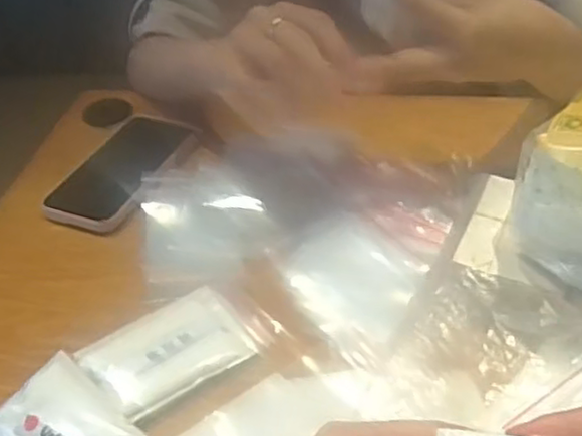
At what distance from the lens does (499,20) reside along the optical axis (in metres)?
0.464

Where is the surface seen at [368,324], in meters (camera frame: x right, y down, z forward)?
(0.050, 0.068, 0.441)

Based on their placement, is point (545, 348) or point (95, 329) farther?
point (95, 329)

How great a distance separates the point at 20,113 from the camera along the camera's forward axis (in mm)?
1522

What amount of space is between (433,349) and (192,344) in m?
0.151

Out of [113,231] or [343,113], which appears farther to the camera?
[343,113]

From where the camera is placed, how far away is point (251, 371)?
430 millimetres

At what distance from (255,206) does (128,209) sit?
0.105 metres

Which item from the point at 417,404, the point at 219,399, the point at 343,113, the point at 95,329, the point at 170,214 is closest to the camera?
the point at 417,404

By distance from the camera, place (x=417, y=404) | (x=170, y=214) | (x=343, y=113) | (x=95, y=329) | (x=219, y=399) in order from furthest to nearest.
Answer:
(x=343, y=113), (x=170, y=214), (x=95, y=329), (x=219, y=399), (x=417, y=404)

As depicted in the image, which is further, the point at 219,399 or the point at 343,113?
the point at 343,113

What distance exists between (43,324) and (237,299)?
13.8 cm

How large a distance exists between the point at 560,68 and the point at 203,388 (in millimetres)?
353

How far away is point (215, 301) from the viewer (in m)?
0.467

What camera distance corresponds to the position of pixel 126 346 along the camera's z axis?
433 mm

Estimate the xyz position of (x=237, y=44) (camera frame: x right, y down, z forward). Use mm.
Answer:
(-37, -118, 475)

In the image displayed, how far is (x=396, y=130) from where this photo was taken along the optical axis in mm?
597

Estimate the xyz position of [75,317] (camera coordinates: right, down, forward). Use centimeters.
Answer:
(-15.4, 7.1, 48.7)

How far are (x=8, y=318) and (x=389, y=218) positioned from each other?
0.281 metres

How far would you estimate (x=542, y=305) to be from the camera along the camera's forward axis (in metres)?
0.411

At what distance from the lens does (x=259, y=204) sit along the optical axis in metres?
0.535

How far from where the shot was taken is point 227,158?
59.0cm

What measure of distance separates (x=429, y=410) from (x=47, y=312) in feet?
0.900
